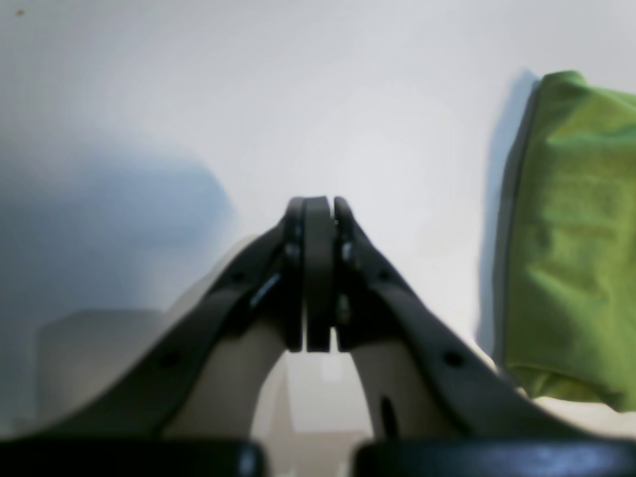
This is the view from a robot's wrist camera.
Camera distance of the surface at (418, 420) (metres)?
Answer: 0.062 m
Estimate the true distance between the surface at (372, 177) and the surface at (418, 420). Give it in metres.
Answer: 0.114 m
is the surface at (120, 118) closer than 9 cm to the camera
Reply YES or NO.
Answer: NO
